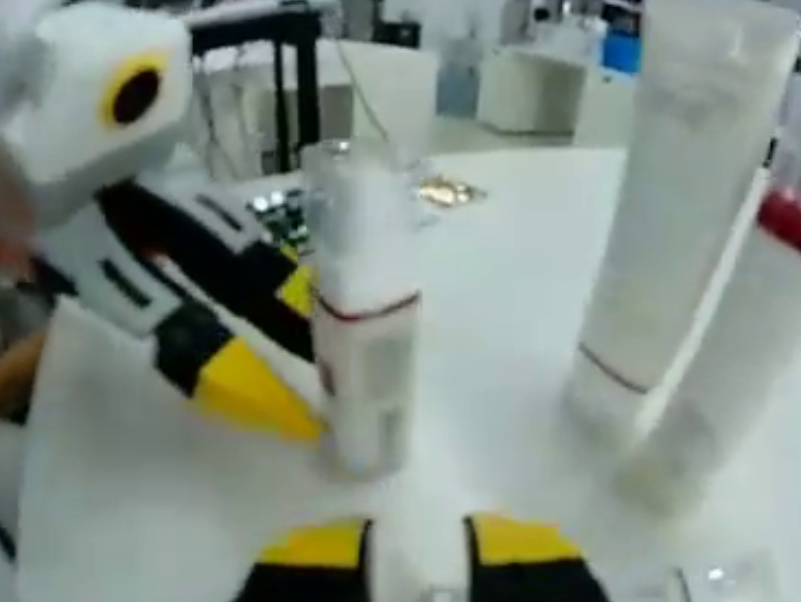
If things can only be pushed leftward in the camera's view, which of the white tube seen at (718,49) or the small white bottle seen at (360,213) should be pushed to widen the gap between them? the small white bottle
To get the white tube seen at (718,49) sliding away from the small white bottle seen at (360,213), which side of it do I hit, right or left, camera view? left
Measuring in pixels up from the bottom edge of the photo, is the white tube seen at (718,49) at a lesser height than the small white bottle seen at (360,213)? no
